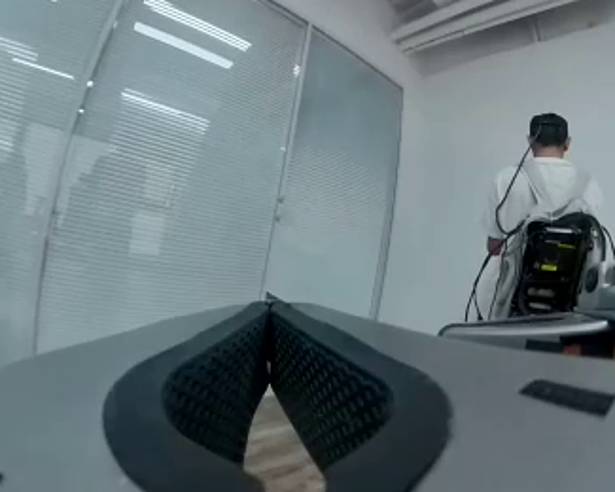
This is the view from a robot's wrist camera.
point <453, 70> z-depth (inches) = 87.7
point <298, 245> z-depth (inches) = 69.9
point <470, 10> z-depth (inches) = 64.9
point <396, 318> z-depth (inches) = 93.5
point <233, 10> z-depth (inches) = 48.2
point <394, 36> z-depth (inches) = 83.5
